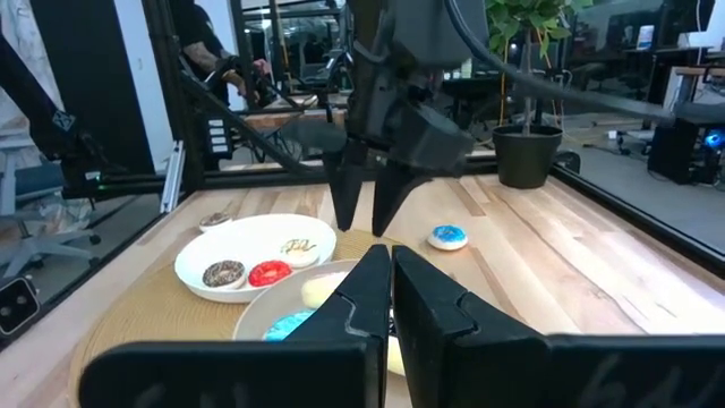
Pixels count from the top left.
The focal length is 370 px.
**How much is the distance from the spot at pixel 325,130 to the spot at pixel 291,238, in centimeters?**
Estimated: 25.0 cm.

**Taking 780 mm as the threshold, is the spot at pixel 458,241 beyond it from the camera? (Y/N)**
N

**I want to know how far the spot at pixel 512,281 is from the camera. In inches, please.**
The depth is 15.9 in.

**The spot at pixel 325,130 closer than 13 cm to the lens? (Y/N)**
N

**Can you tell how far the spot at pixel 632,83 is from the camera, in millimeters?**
I'd say 4138 mm.

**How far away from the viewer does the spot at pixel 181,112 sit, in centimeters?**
70.6 cm, roughly.

